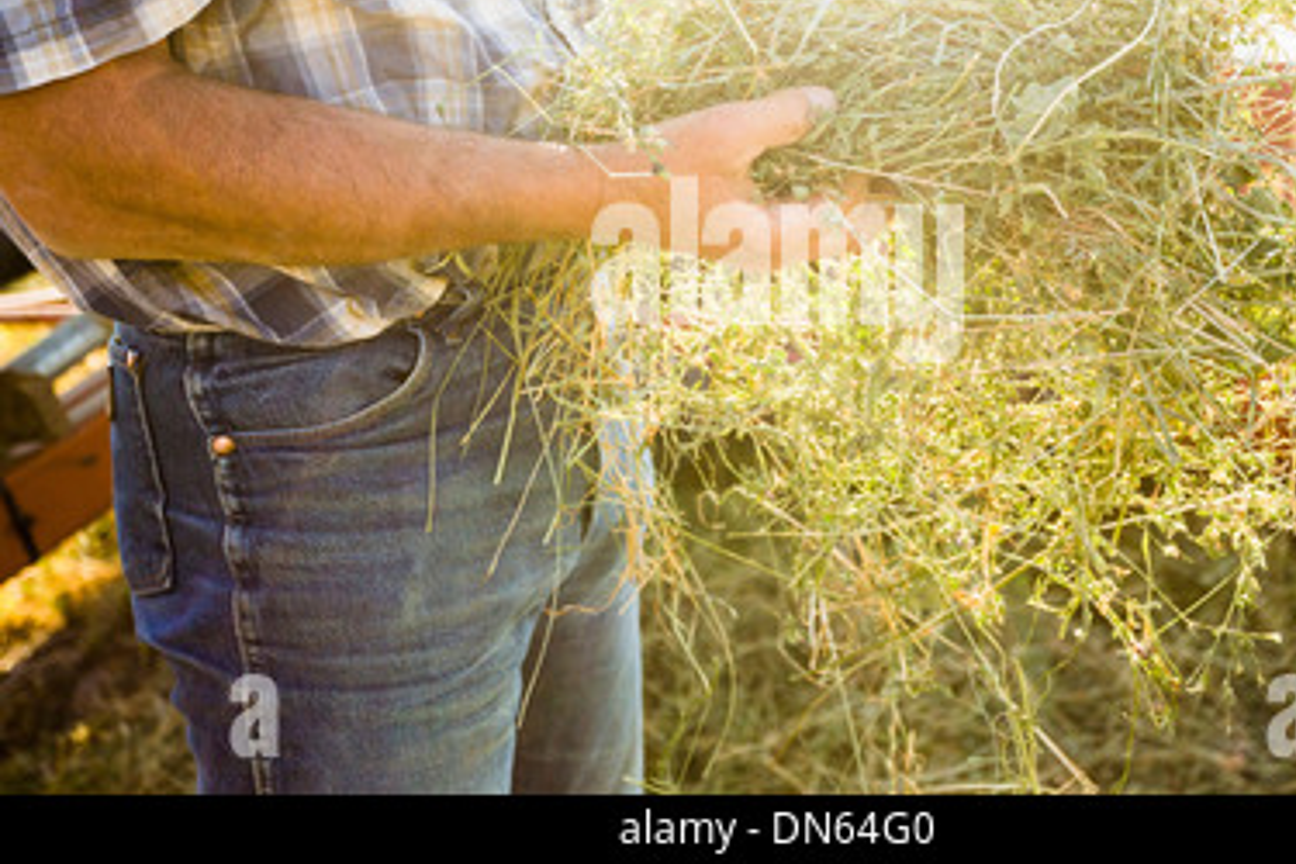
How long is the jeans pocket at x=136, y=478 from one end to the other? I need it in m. That's around 0.171 metres.
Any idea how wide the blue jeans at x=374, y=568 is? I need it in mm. Around 411 millimetres across.
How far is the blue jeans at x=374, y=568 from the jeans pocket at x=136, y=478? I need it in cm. Around 17.8 centimetres, point to point.
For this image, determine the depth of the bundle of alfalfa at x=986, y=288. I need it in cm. The camera is 117.3 centimetres from the bundle of alfalfa at x=986, y=288.
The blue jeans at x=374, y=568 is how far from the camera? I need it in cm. Looks like 118.6 centimetres.
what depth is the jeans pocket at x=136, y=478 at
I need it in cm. 122.2 centimetres or so.
